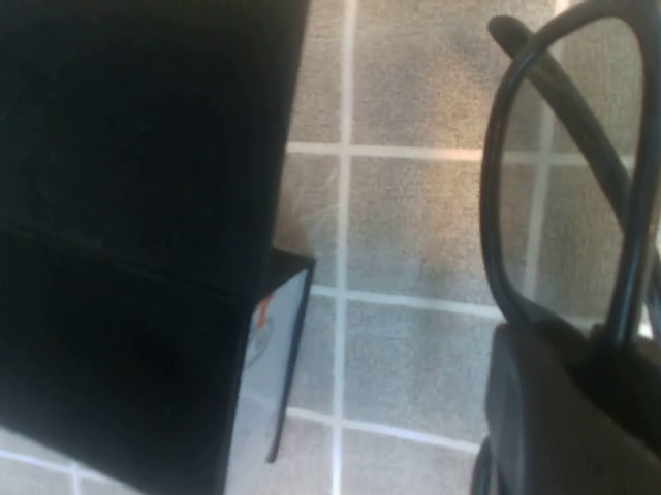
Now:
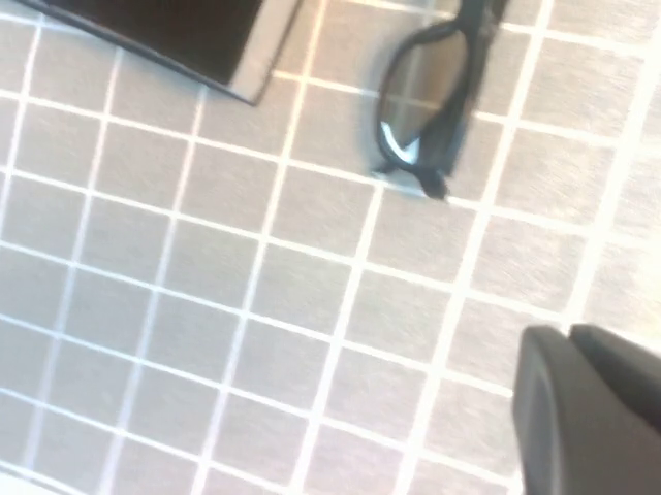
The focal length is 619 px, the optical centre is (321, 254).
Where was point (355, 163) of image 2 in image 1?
out of view
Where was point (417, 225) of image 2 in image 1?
out of view
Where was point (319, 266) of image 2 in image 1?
out of view
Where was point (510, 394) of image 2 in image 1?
out of view
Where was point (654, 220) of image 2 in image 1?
out of view
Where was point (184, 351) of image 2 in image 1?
out of view
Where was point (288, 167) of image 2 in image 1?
out of view
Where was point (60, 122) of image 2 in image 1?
[30, 478]
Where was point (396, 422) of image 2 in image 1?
out of view
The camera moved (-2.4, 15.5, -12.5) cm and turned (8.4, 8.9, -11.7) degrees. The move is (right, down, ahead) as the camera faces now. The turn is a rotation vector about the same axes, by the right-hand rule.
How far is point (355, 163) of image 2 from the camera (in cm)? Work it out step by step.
In image 1: out of view, so can't triangulate
Estimated depth ≈ 29.1 cm
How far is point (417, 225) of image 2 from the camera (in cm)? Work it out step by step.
In image 1: out of view, so can't triangulate
Estimated depth ≈ 28.6 cm
